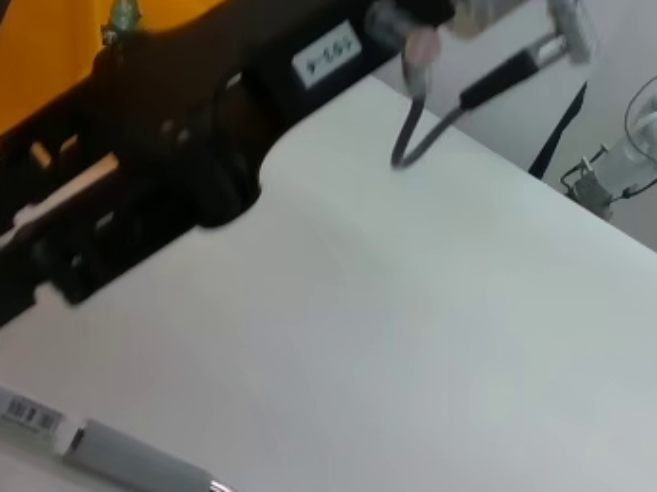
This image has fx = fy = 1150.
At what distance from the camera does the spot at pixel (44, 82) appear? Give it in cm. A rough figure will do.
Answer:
43 centimetres, roughly.
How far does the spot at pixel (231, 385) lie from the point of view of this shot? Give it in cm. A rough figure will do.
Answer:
Depth: 40 centimetres.
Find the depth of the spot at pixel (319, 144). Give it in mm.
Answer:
Roughly 657 millimetres.
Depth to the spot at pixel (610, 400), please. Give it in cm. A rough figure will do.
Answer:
Approximately 55 centimetres.
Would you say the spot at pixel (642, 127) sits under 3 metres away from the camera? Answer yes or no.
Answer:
Yes
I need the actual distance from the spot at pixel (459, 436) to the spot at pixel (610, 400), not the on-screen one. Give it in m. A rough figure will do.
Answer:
Approximately 0.13 metres.
